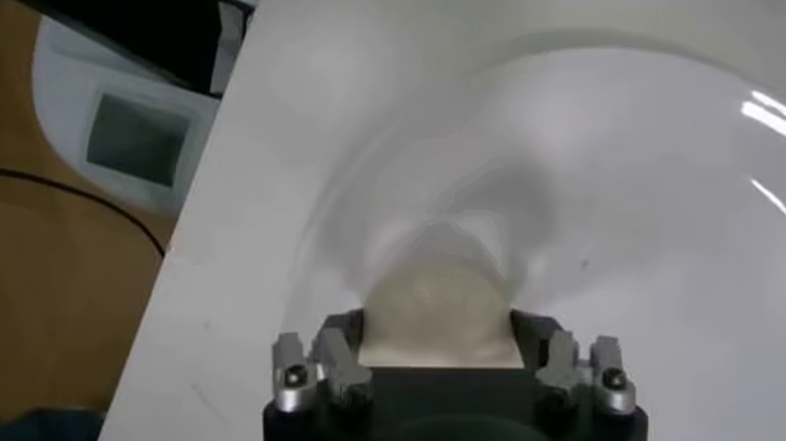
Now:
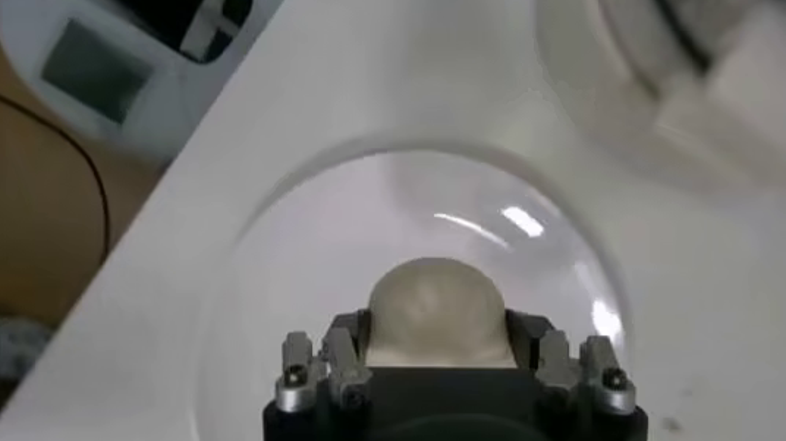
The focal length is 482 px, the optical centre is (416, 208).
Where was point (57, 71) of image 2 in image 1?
[103, 150]
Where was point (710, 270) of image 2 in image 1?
out of view
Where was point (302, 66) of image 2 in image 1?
[329, 9]
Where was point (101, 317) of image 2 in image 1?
[146, 400]
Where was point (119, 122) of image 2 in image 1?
[169, 185]
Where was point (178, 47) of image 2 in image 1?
[208, 91]
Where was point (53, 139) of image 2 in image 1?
[119, 223]
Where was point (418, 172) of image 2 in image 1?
[525, 96]
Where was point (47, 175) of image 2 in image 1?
[120, 259]
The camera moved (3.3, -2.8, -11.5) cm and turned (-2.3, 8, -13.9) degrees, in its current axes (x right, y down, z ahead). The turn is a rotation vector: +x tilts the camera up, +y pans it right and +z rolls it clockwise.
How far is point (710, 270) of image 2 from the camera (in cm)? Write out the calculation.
Match in image 1: out of view, so can't triangulate
Depth by eye ≈ 41.3 cm
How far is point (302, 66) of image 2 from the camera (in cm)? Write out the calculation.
Match in image 1: (329, 9)
Lens distortion: small
With the camera's turn undone = (329, 9) rotated by (2.3, -8, 13.9) degrees = (312, -44)
Disparity in y = -44 - 66 = -110 px
Pixels from centre = -44 - 208 = -252 px
Depth = (focal length × move down - pixels from centre × move ahead) / disparity = (482 × (-2.8) - (-252) × (-11.5)) / (-110) = (-1349.6 - 2898) / (-110) = -4247.6 / (-110) = 38.6 cm
